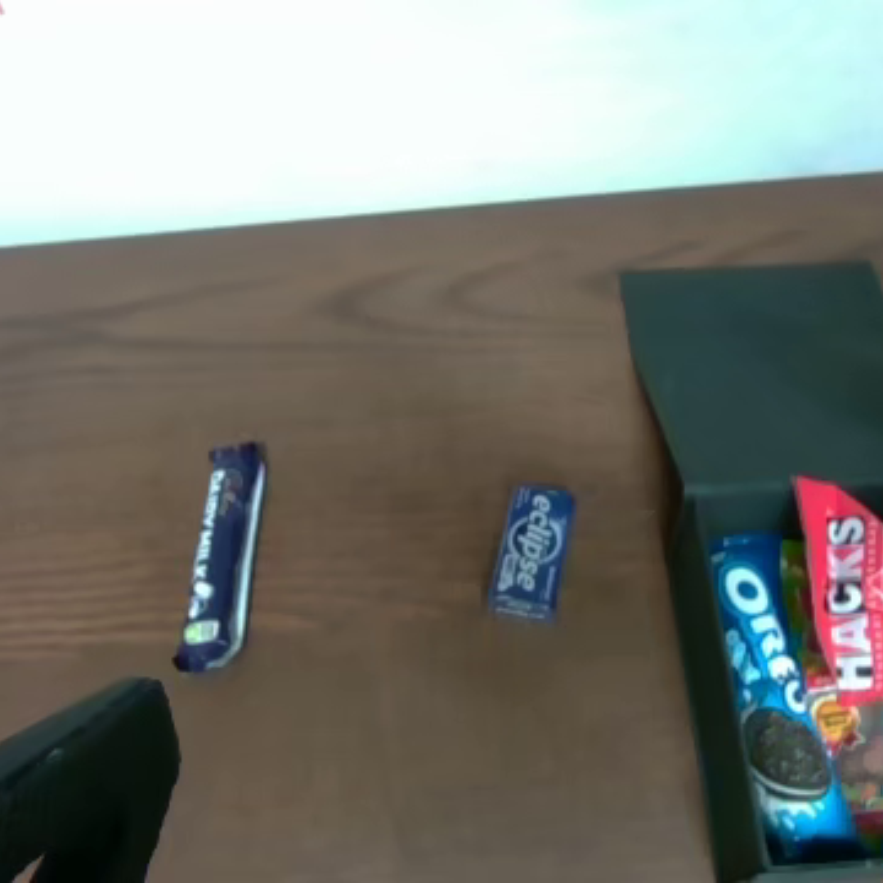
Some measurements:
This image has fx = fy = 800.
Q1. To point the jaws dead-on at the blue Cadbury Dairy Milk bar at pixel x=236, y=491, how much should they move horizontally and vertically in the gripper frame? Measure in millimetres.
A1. It's 182 millimetres left and 170 millimetres down in the gripper's frame.

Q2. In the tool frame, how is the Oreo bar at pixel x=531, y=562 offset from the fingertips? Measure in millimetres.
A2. In the end effector's own frame, reaching the Oreo bar at pixel x=531, y=562 takes a move of 1 millimetre left, 193 millimetres down and 312 millimetres forward.

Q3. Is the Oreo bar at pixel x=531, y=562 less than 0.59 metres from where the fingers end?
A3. Yes

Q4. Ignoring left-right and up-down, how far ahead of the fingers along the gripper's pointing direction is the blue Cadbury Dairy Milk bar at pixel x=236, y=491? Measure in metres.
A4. Approx. 0.353 metres.

